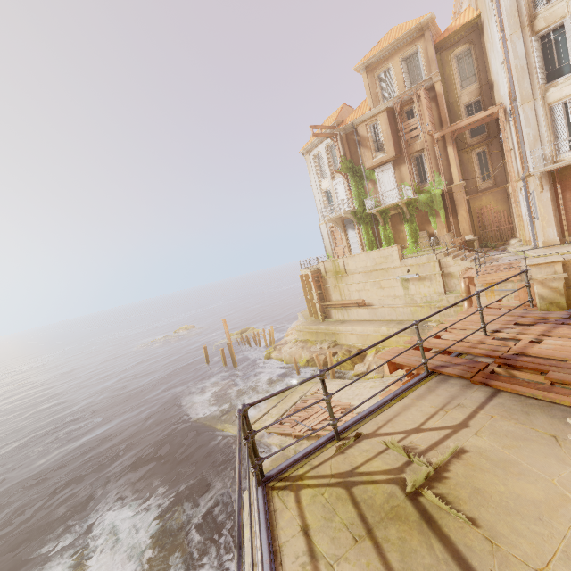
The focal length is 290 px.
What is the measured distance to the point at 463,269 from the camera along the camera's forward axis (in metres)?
17.3

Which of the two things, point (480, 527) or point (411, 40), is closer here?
point (480, 527)

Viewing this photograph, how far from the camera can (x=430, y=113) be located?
21.9 meters

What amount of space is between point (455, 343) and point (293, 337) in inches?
1029

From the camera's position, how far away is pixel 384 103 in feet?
79.2

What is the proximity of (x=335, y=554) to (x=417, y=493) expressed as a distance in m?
1.01

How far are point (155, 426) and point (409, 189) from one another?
2876cm

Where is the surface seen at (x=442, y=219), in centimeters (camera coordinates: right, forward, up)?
(1270, 2316, 539)

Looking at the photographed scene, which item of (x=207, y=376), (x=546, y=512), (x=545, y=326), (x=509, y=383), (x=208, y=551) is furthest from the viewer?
(x=207, y=376)

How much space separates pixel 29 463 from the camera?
72.9 feet

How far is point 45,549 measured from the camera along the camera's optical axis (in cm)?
1345

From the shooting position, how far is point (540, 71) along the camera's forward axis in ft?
51.4

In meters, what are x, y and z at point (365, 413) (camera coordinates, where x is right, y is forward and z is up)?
(1.22, 4.36, -1.96)

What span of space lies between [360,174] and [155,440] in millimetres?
28214

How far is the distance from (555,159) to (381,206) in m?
11.0

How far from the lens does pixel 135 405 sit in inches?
1136

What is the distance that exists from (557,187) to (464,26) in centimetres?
1468

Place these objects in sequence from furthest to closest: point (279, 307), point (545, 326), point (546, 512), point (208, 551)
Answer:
point (279, 307)
point (208, 551)
point (545, 326)
point (546, 512)

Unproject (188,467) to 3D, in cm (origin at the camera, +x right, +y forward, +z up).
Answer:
(-572, 1686, -1072)

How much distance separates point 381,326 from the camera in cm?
2150

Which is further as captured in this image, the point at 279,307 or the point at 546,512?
the point at 279,307

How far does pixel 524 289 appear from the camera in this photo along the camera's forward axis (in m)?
7.17

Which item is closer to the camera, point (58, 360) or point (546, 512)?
point (546, 512)
